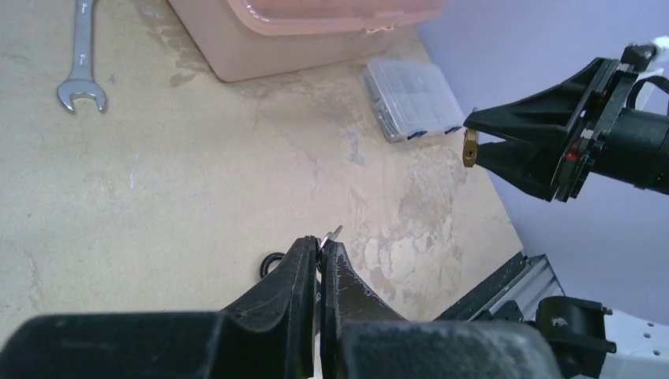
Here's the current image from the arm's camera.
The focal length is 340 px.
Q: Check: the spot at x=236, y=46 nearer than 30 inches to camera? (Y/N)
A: Y
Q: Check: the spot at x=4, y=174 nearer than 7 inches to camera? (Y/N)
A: N
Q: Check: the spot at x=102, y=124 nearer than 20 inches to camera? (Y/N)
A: Y
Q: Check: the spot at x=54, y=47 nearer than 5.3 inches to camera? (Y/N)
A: N
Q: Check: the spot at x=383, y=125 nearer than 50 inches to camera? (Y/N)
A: Y
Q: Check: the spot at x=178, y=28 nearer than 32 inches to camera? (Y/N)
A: Y
